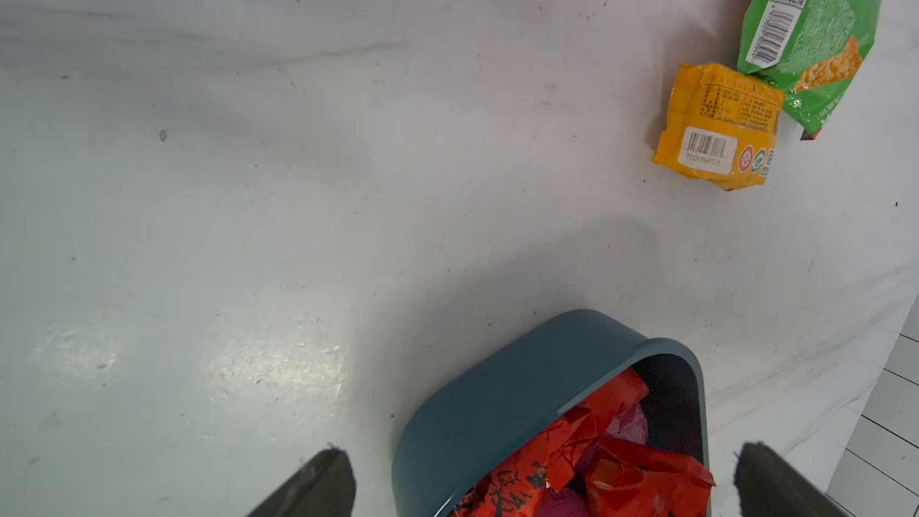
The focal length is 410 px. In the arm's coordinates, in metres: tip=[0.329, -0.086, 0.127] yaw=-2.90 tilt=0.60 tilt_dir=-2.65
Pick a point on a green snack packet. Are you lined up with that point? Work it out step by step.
Green snack packet: pixel (811, 19)
Spot straight below the gripper: (387, 282)
Offset right in the picture ≈ 0.225 m
Offset up in the picture ≈ 0.107 m
Picture right, in the arm's axes = (cos(yaw), sin(yaw)) = (cos(-2.90), sin(-2.90)) = (-0.971, -0.239)
Picture up, in the arm's axes = (-sin(yaw), cos(yaw)) = (0.239, -0.971)
Move = offset right · picture right + offset up · picture up = 0.225 · (-0.971, -0.239) + 0.107 · (0.239, -0.971) = (-0.193, -0.158) m
Target = tip + move = (0.329, -0.086) + (-0.193, -0.158) = (0.136, -0.244) m
Length of the move = √((-0.193)² + (-0.158)²) = 0.249 m
Lined up (within 0.02 m)? 0.249 ≥ 0.02, so no
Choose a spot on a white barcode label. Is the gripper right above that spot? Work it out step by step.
White barcode label: pixel (709, 149)
Spot straight below the gripper: (387, 282)
Offset right in the picture ≈ 0.166 m
Offset up in the picture ≈ 0.046 m
Picture right, in the arm's axes = (cos(yaw), sin(yaw)) = (cos(-2.90), sin(-2.90)) = (-0.971, -0.239)
Picture up, in the arm's axes = (-sin(yaw), cos(yaw)) = (0.239, -0.971)
Move = offset right · picture right + offset up · picture up = 0.166 · (-0.971, -0.239) + 0.046 · (0.239, -0.971) = (-0.150, -0.084) m
Target = tip + move = (0.329, -0.086) + (-0.150, -0.084) = (0.179, -0.170) m
Length of the move = √((-0.150)² + (-0.084)²) = 0.172 m
Lined up (within 0.02 m)? 0.172 ≥ 0.02, so no
